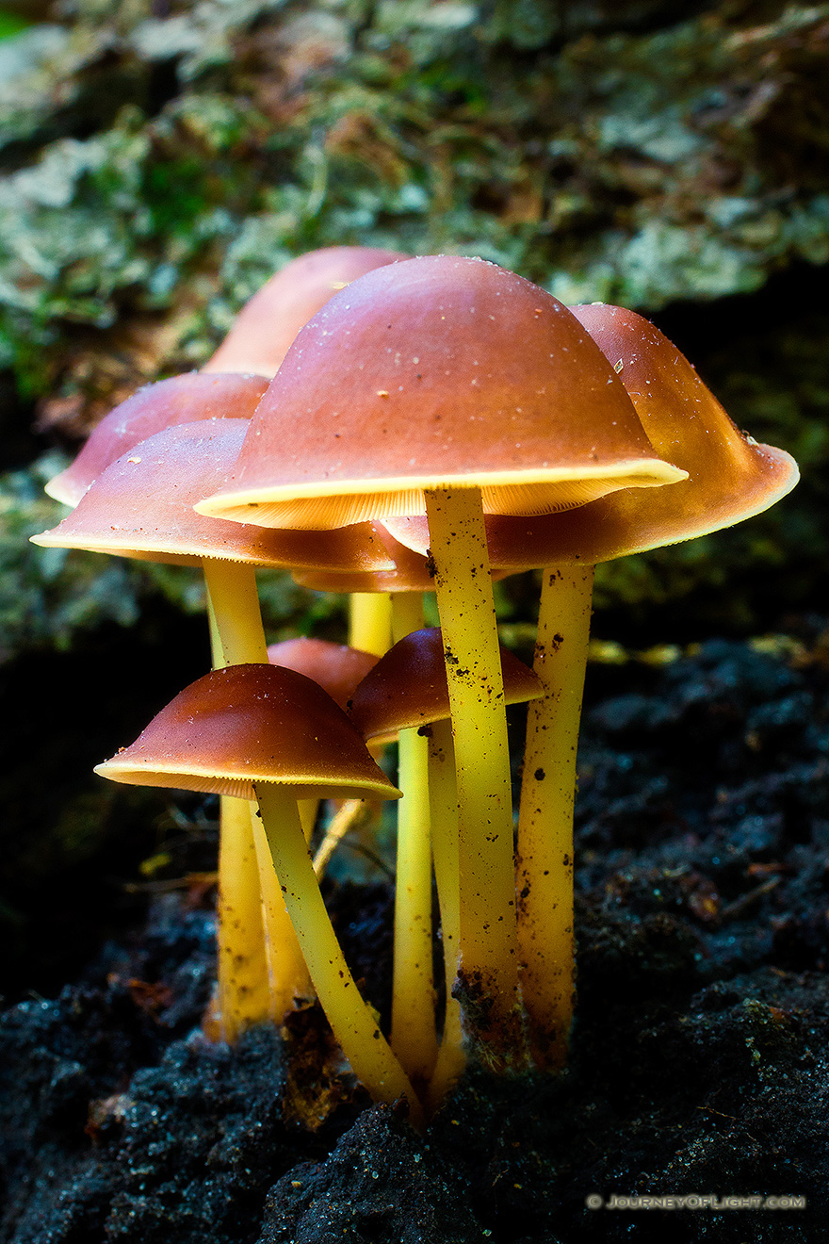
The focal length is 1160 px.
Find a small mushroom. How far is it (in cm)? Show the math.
Position in the image: (279, 769)
Opposite edges: (215, 672), (416, 1123)
Apparent size = sqrt((416 - 215)**2 + (1123 - 672)**2) = 494 px
True size ~ 4.2 cm
Depth = focal length * true size / apparent size = 1160 * 4.2 / 494 = 9.9 cm
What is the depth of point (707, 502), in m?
0.10
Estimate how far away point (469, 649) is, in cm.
9.7
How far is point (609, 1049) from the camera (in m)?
0.11
